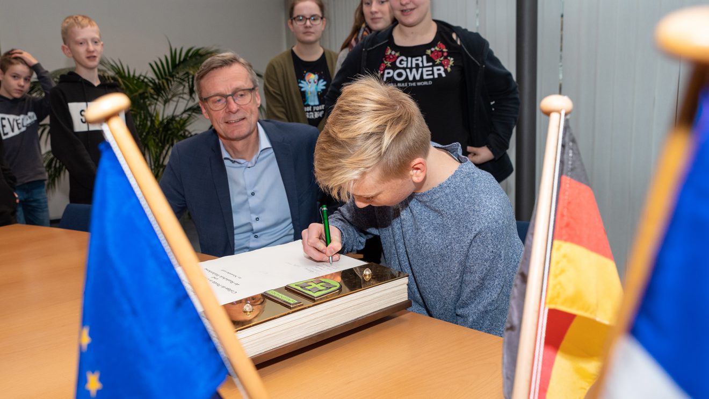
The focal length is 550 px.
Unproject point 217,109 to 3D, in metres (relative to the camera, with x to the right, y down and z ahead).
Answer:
(-0.53, -0.35, 2.15)

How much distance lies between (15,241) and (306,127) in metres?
1.42

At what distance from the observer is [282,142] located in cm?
230

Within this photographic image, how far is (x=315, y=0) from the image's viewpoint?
314cm

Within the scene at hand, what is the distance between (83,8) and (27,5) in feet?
1.84

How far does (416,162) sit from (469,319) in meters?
0.43

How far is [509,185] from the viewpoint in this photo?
4504 mm

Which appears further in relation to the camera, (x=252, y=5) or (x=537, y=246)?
(x=252, y=5)

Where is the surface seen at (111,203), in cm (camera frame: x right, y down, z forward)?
(-29, 0, 66)

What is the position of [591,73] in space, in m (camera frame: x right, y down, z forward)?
(1.57, -0.84, 3.68)

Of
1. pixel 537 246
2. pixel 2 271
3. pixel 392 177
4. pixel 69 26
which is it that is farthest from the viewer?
pixel 69 26

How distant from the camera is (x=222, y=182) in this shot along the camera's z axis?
220cm

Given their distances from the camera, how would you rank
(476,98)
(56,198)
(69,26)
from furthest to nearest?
1. (56,198)
2. (69,26)
3. (476,98)

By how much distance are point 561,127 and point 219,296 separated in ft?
2.83

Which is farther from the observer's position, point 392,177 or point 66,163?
point 66,163

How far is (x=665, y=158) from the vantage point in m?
0.36

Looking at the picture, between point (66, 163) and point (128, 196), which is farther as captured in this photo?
point (66, 163)

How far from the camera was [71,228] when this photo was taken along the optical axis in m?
2.84

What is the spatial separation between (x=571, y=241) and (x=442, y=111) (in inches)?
74.7

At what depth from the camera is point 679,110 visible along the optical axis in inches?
14.6

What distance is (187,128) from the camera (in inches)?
278

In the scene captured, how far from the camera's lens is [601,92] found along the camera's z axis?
3.63 meters

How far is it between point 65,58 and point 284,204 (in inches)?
203
